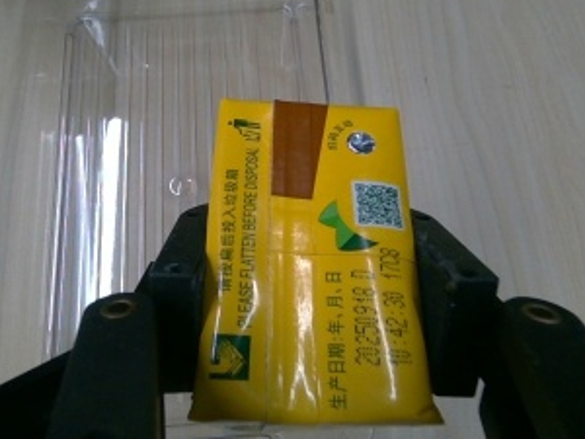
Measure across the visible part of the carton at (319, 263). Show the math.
Real size ≈ 3.9 cm
Edges: (207, 259), (414, 267)
Size in pixels = √((414 − 207)² + (267 − 259)²) = 207 px
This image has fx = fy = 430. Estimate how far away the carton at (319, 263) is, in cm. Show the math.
Distance = focal length × real size ÷ size in pixels = 430 × 3.9 ÷ 207 = 8.1 cm
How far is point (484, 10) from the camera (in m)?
0.289
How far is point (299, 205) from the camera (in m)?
0.083
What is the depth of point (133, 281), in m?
0.235
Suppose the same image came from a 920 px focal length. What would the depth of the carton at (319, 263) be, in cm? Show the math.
Distance = focal length × real size ÷ size in pixels = 920 × 3.9 ÷ 207 = 17.3 cm
